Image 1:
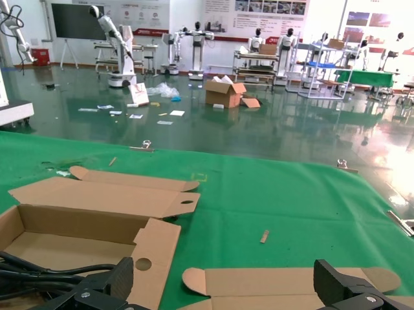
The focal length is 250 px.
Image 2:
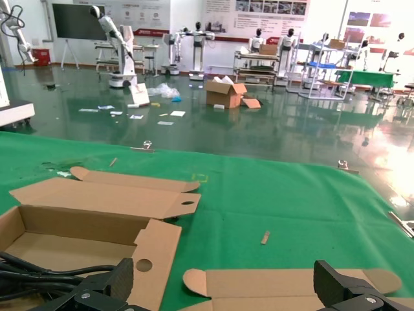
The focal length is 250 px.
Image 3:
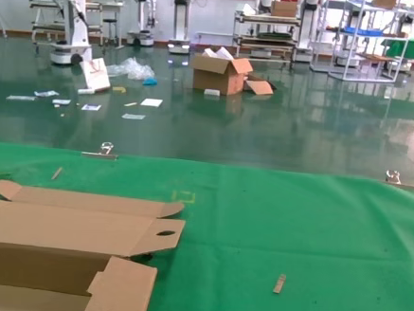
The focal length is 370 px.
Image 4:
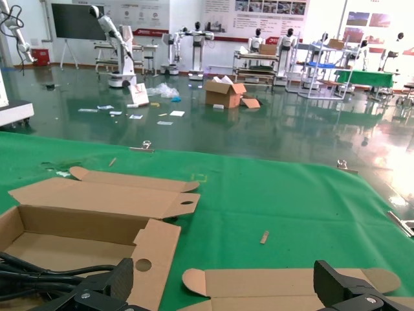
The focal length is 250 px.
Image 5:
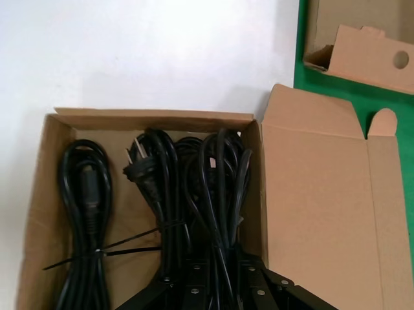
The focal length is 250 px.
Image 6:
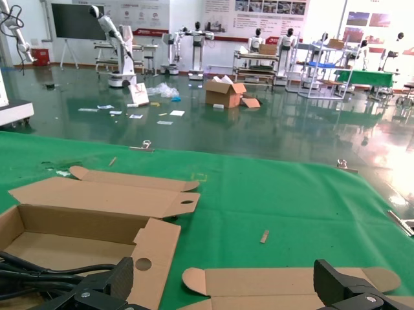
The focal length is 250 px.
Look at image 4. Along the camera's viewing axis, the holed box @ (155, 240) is 1.1 feet out.
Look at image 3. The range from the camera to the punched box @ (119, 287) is 1.1 feet.
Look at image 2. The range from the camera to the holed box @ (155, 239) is 1.1 feet.
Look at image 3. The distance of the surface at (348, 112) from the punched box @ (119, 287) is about 12.2 feet.
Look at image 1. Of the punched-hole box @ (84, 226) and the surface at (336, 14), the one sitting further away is the surface at (336, 14).
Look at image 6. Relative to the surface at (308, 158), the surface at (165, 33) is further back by 9.1 feet.
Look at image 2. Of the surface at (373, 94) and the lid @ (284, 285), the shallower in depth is the lid @ (284, 285).
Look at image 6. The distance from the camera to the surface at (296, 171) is 2.2 feet.
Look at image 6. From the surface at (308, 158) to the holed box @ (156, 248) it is 8.1 feet.
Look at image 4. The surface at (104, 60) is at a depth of 17.7 feet.
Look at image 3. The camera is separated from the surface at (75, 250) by 1.3 feet.
